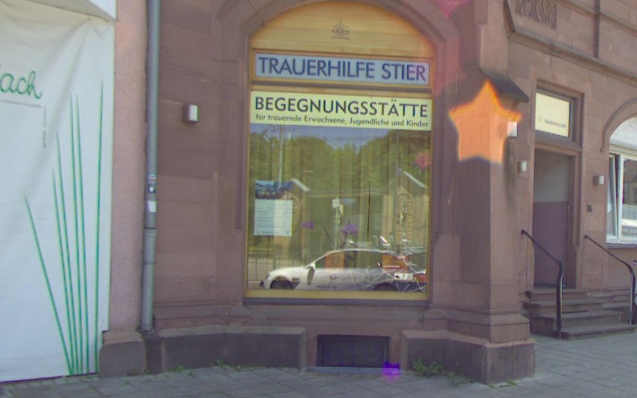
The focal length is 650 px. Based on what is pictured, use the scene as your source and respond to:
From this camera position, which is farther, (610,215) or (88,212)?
(610,215)

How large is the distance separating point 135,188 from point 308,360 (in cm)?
245

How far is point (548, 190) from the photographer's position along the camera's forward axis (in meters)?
11.5

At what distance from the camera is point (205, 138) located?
7184 mm

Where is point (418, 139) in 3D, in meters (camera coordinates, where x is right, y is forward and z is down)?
(1.22, 7.90, -0.70)

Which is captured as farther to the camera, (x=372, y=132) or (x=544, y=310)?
(x=544, y=310)

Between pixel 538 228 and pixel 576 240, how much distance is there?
0.85m

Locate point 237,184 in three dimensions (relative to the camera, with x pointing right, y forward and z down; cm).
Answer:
(-87, 732, -14)

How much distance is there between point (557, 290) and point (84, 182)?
6719 mm

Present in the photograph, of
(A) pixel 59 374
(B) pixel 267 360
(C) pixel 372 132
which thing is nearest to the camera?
(A) pixel 59 374

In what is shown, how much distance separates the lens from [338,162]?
7898 mm

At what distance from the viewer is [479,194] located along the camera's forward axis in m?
6.86

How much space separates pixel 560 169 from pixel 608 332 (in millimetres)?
3071

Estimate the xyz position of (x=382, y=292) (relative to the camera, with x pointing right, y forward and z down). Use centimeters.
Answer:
(73, 739, 103)

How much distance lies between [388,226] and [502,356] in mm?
2045

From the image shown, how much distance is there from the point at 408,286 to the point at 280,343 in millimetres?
1605

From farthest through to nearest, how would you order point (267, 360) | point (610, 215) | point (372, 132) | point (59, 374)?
point (610, 215) → point (372, 132) → point (267, 360) → point (59, 374)

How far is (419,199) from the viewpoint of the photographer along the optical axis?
764 cm

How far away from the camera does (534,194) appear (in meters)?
11.8

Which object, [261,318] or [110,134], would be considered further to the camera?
[261,318]

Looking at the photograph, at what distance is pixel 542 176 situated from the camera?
1167cm

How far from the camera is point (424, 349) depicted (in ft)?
22.5

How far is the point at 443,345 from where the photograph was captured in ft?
22.4
